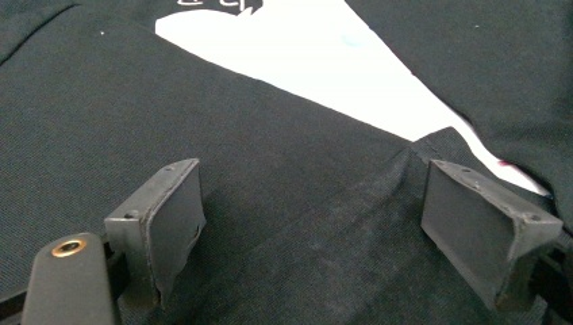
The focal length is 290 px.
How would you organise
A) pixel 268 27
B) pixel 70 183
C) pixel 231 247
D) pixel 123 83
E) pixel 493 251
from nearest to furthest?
pixel 493 251, pixel 231 247, pixel 70 183, pixel 123 83, pixel 268 27

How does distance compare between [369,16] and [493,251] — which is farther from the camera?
[369,16]

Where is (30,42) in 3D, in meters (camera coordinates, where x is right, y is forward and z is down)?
(-0.125, 0.142, -0.059)

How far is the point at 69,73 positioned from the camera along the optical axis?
0.134 meters

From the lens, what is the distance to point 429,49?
0.144m

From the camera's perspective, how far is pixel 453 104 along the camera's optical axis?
4.97 inches

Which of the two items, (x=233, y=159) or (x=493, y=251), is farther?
(x=233, y=159)

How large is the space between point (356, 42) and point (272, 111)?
0.200 ft

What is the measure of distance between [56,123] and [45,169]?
22 millimetres

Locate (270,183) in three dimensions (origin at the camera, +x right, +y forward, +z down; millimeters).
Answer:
(-6, 109, 8)

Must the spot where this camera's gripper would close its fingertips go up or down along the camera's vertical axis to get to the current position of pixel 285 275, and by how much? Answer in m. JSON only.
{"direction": "down", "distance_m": 0.024}

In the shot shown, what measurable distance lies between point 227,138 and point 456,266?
88 mm

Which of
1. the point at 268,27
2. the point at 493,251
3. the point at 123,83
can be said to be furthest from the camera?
the point at 268,27

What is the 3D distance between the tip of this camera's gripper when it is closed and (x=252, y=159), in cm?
2.5

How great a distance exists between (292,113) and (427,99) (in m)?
0.060

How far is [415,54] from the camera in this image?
0.467 feet

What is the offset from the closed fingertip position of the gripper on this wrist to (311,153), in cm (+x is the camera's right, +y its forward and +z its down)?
(0.0, 0.1, -1.1)

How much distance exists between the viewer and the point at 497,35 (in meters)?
0.149

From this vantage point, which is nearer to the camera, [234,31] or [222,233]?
[222,233]

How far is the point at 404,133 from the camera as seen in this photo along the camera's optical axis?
12.0 centimetres

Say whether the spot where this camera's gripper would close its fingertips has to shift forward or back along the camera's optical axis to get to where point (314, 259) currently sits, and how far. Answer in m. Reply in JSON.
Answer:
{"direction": "back", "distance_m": 0.030}

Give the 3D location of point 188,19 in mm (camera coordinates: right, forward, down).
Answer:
(-52, 155, -76)

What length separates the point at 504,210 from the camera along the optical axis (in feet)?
0.205

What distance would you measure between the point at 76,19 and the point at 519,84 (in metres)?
0.219

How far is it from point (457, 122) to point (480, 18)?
0.076 m

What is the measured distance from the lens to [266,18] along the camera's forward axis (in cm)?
15.6

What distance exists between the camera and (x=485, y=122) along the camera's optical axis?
0.121m
